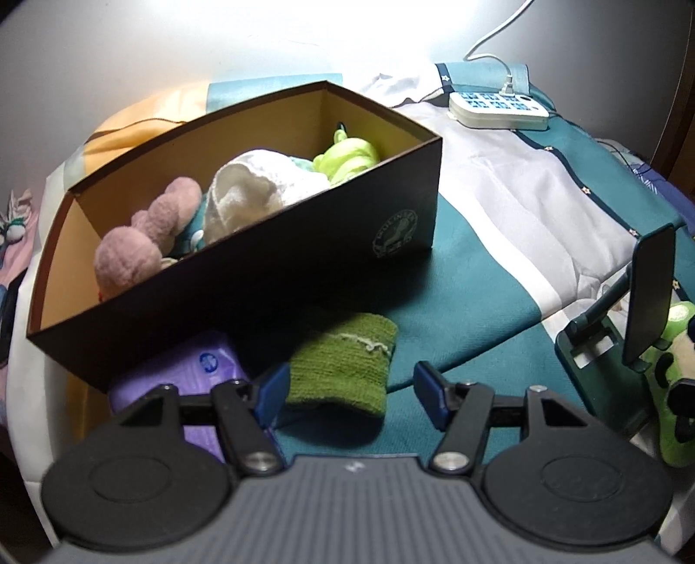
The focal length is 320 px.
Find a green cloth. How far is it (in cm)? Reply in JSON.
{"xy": [343, 361], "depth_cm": 19.5}
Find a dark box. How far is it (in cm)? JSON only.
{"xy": [380, 216], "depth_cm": 21.3}
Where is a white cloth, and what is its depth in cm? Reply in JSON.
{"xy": [259, 183], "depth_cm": 20.5}
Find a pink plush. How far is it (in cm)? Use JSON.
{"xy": [126, 259], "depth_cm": 19.7}
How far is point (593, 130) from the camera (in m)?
0.717
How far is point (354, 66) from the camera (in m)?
0.492
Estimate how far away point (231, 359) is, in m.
0.171
